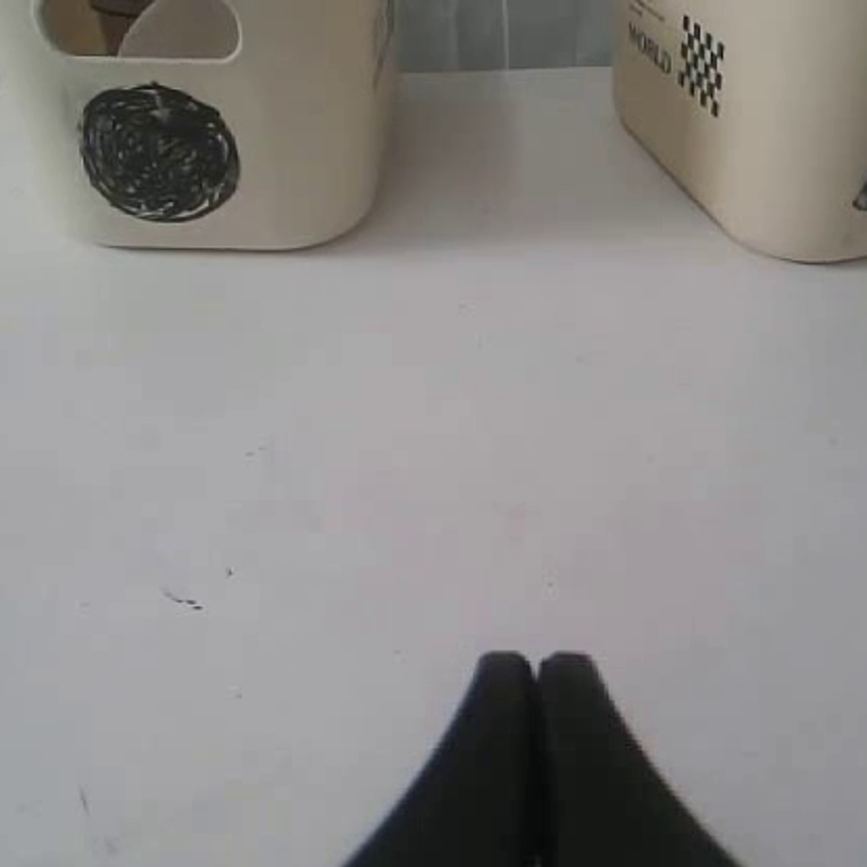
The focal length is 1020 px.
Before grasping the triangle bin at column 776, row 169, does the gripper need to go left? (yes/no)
no
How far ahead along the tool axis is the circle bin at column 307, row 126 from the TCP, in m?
approximately 0.361 metres
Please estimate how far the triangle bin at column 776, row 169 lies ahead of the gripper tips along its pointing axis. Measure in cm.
approximately 37.0 centimetres
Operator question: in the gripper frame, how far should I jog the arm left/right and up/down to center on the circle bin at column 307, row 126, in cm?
left by 9.3 centimetres / up by 4.9 centimetres
